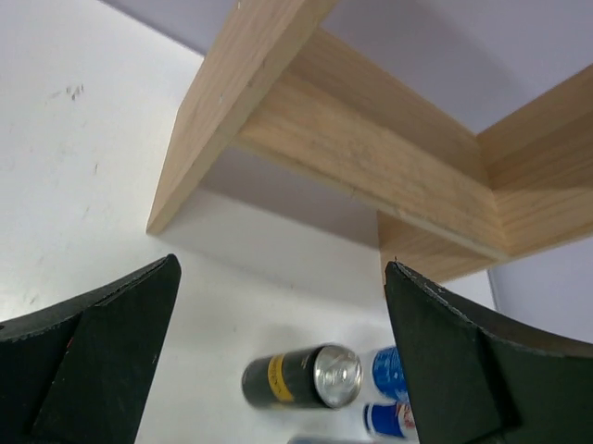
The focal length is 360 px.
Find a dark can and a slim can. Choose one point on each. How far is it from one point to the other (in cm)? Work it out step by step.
Dark can: at (320, 376), depth ≈ 31.0 cm
Slim can: at (385, 421), depth ≈ 45.7 cm
Difference across the image ≈ 15.2 cm
Depth difference = 45.7 - 31.0 = 14.7 cm
Straight-line distance = sqrt(difference across the image^2 + depth difference^2) = sqrt(15.2^2 + 14.7^2) = 21.1 cm
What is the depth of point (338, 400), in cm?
31.1
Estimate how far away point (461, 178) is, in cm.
45.3
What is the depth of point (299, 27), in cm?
19.8
